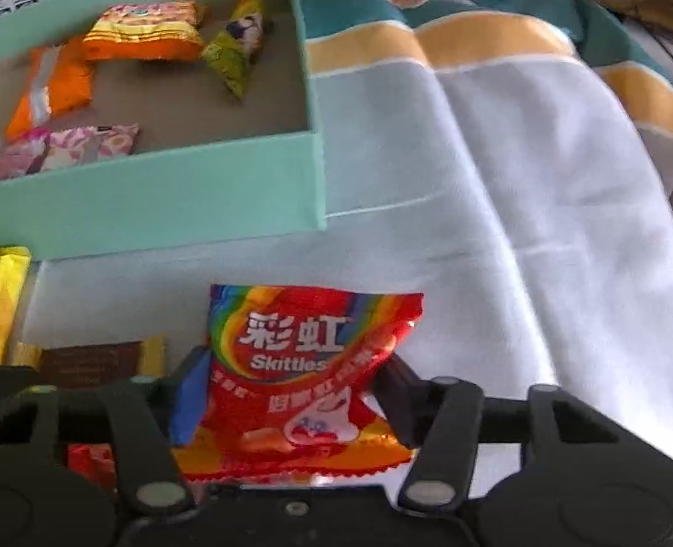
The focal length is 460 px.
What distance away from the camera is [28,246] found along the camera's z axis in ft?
0.632

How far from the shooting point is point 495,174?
0.765ft

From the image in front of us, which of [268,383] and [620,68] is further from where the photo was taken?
[620,68]

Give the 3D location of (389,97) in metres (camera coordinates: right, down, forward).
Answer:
(0.033, -0.105, 0.262)

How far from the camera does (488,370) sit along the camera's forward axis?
17.4 cm

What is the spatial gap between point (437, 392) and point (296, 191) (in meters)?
0.116

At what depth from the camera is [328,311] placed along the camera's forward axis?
147 millimetres

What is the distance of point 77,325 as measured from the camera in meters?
0.185

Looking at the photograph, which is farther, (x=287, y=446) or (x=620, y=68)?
(x=620, y=68)

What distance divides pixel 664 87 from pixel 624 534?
404mm

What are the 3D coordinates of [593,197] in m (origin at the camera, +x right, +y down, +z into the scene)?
(0.148, -0.041, 0.230)

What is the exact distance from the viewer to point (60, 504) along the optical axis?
47mm

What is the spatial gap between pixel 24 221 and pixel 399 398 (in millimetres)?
183

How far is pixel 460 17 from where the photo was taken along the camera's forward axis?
0.979ft

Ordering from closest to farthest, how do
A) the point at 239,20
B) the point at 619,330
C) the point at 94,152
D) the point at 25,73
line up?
1. the point at 619,330
2. the point at 94,152
3. the point at 239,20
4. the point at 25,73

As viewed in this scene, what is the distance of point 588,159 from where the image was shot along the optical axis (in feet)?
0.808

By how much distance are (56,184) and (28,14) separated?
267 millimetres

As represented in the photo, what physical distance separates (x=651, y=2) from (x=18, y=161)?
0.681 meters

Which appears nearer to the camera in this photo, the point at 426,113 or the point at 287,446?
the point at 287,446

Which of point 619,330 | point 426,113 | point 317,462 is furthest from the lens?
point 426,113

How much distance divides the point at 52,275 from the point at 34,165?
8.3cm

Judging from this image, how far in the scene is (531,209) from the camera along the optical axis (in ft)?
0.726

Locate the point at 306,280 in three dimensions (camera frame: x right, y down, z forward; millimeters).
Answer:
(-13, 3, 198)
